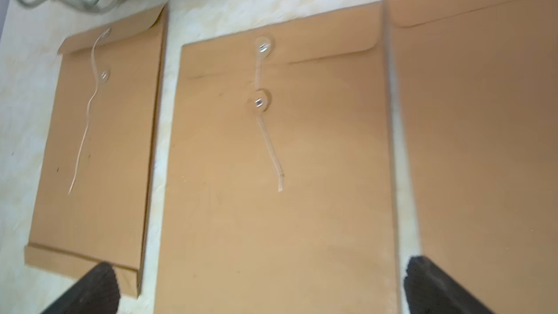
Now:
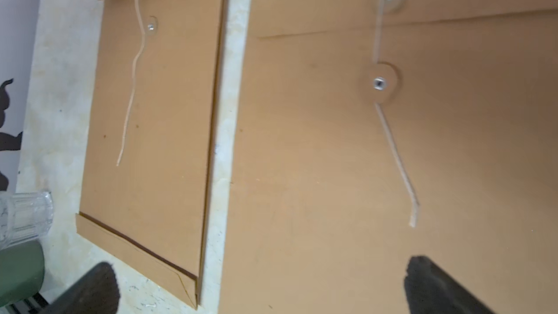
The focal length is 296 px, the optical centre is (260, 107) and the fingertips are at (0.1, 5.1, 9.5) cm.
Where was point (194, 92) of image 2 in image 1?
[138, 122]
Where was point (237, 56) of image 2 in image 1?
[171, 93]
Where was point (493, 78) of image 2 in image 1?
[314, 94]
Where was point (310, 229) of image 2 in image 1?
[221, 209]
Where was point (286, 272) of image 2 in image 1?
[205, 245]
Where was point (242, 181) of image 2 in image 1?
[174, 184]
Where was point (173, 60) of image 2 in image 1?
[122, 99]
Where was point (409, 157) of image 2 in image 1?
[278, 146]
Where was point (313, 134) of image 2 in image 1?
[222, 140]
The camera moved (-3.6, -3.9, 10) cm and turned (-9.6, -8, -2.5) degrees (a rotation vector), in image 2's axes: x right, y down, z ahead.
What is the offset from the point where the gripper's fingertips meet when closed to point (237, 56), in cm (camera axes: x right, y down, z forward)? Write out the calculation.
Match in image 1: (171, 93)
Lens distortion: small
Without the rotation = (171, 93) rotated by (9.6, 8, 2.5) degrees = (215, 41)
Disparity in x = 215 - 237 = -22 px
Pixels from centre = 215 - 260 = -45 px
Depth = (focal length × move right - pixels from centre × move ahead) / disparity = (296 × (-3.6) - (-45) × 10) / (-22) = (-1065.6 - (-450)) / (-22) = -615.6 / (-22) = 28.0 cm
Right of the camera ≈ -2.2 cm
Down from the camera ≈ -4.5 cm
Offset = (right, down, depth) - fingertips = (-2.2, -4.5, 28.0) - (0.1, 5.1, 9.5) = (-2.3, -9.6, 18.5) cm
Between the fingers? no
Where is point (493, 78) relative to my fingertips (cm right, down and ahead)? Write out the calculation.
Match in image 1: (314, 94)
Lens distortion: small
Without the rotation = (314, 94) rotated by (9.6, 8, 2.5) degrees = (362, 45)
Disparity in x = 362 - 493 = -131 px
Pixels from centre = 362 - 260 = 102 px
Depth = (focal length × move right - pixels from centre × move ahead) / disparity = (296 × (-3.6) - 102 × 10) / (-131) = (-1065.6 - 1020) / (-131) = -2085.6 / (-131) = 15.9 cm
Right of the camera ≈ 12.5 cm
Down from the camera ≈ -1.4 cm
Offset = (right, down, depth) - fingertips = (12.5, -1.4, 15.9) - (0.1, 5.1, 9.5) = (12.4, -6.5, 6.4) cm
Between the fingers? no
